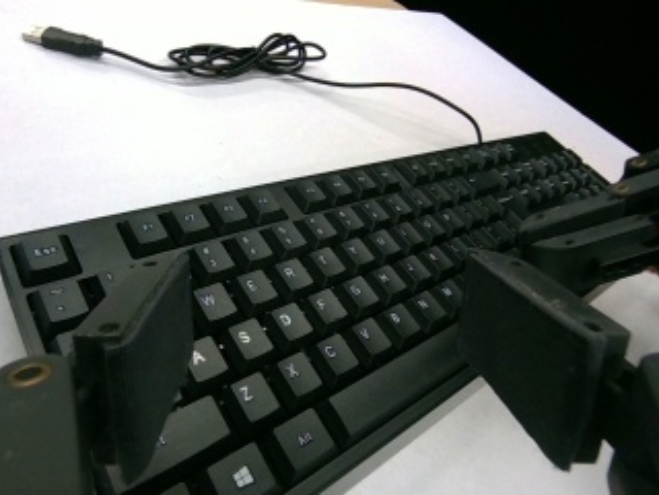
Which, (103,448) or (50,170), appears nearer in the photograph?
(103,448)

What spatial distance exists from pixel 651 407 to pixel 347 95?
1.116 ft

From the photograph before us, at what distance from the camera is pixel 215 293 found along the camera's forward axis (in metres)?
0.166

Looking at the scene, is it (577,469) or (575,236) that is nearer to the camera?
(575,236)

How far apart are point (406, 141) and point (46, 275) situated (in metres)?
0.274

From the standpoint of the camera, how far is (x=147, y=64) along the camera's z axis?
0.282m

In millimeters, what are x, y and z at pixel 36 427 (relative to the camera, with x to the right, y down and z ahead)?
(-37, 23, 53)

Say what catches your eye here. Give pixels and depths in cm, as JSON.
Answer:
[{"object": "keyboard", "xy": [340, 279], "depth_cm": 20.1}]

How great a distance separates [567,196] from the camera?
0.345m

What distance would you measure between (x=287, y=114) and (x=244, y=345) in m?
0.205

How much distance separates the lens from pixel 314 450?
0.475 feet

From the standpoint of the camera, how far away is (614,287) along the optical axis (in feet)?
1.053

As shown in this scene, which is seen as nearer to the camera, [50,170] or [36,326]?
[36,326]

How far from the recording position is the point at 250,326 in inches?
6.45

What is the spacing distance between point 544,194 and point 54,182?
0.308m

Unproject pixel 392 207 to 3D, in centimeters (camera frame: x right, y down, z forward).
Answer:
(3.3, -2.2, 24.7)

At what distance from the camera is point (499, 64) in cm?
58.4

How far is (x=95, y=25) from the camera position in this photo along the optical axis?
0.304 metres
